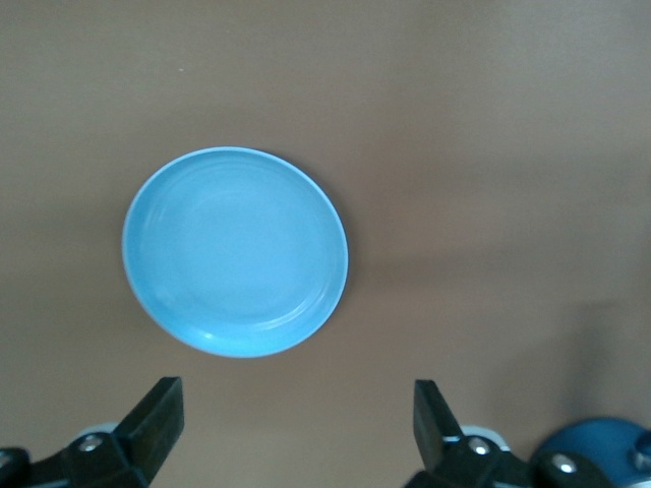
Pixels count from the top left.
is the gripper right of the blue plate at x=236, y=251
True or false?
true
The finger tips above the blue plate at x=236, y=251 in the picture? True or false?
false
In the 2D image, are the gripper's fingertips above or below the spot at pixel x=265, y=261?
below
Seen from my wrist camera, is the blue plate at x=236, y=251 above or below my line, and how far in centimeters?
up: 3.0 cm
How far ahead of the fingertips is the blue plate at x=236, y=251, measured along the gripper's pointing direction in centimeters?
20.8 cm
